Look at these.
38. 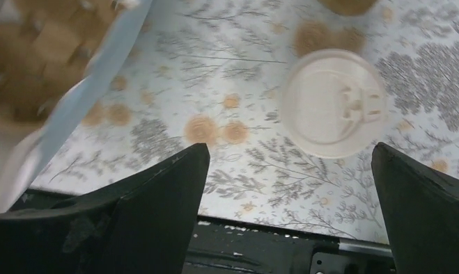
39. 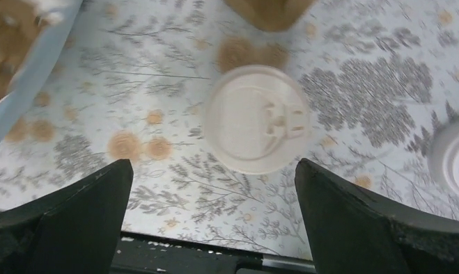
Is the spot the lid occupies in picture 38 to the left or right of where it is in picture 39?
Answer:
right
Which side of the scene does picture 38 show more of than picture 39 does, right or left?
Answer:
left
